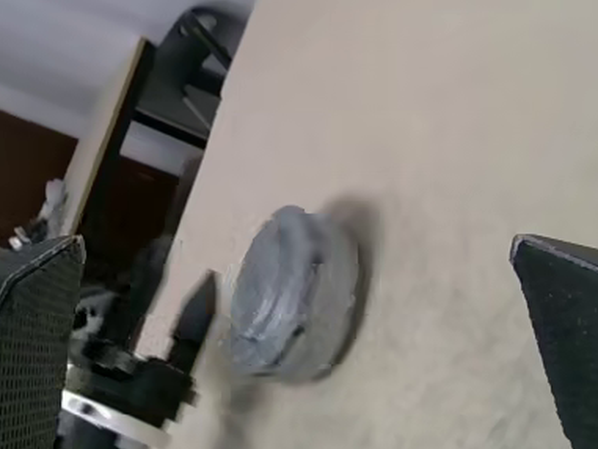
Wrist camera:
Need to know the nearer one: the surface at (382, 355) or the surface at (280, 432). The surface at (382, 355).
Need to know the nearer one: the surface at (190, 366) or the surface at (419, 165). The surface at (419, 165).
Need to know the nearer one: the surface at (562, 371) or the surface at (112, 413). The surface at (562, 371).
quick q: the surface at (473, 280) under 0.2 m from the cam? No.
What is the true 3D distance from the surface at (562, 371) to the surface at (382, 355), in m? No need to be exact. 0.18 m.
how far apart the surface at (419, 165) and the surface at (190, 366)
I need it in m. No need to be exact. 0.17 m.
